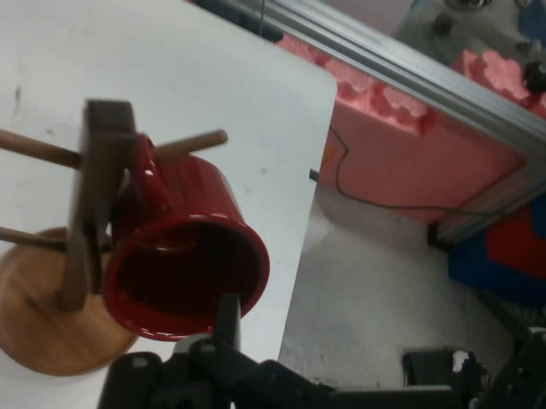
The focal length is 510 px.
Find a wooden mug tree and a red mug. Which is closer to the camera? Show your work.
Wooden mug tree: at (60, 331), depth ≈ 48.6 cm
Red mug: at (186, 249), depth ≈ 40.3 cm
Compare the depths: 40.3 < 48.6
Closer: red mug
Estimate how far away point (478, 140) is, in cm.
121.0
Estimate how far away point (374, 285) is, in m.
1.34
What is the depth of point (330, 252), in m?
1.33
